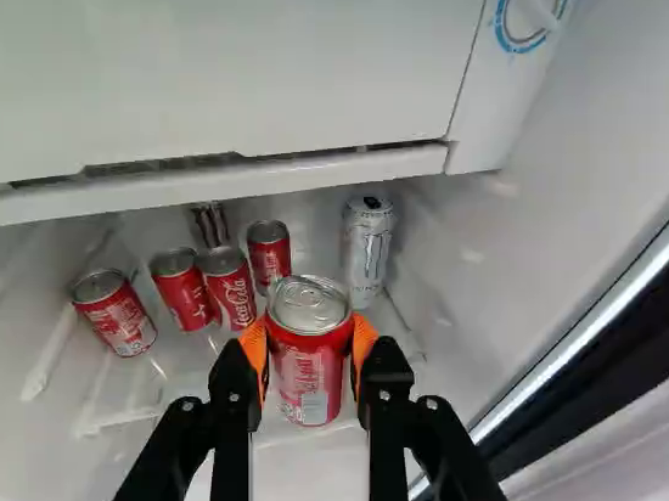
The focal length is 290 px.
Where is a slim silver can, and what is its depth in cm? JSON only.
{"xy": [369, 247], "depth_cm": 33.9}
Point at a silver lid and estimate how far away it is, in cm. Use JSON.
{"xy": [310, 304], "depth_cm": 17.5}
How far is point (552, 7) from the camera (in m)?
0.137
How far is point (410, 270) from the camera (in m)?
0.350
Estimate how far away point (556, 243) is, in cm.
17.5
